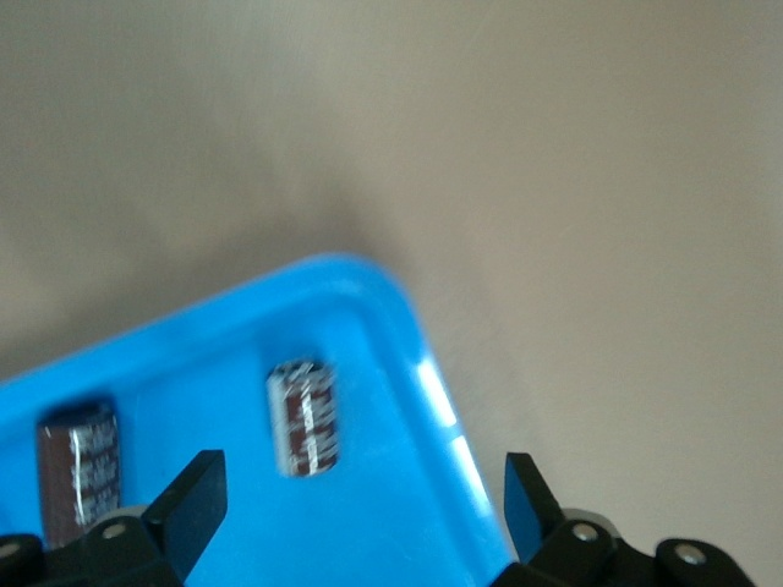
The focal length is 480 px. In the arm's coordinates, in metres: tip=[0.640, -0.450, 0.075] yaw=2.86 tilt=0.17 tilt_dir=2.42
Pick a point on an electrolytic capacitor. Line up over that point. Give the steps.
Electrolytic capacitor: pixel (300, 385)
Going straight down, the gripper lands at: (352, 401)
Gap right in the image ≈ -0.024 m
Gap up in the image ≈ 0.017 m
Image right, in the arm's axes = (cos(yaw), sin(yaw)) = (cos(2.86), sin(2.86)) = (-0.961, 0.278)
Image up, in the arm's axes = (-sin(yaw), cos(yaw)) = (-0.278, -0.961)
Move = gap right × image right + gap up × image up = -0.024 × (-0.961, 0.278) + 0.017 × (-0.278, -0.961) = (0.018, -0.023) m
Target = tip + move = (0.640, -0.450) + (0.018, -0.023) = (0.658, -0.473) m
Length of the move = √(0.018² + (-0.023)²) = 0.029 m
Already lined up (within 0.02 m)? 0.029 ≥ 0.02, so no
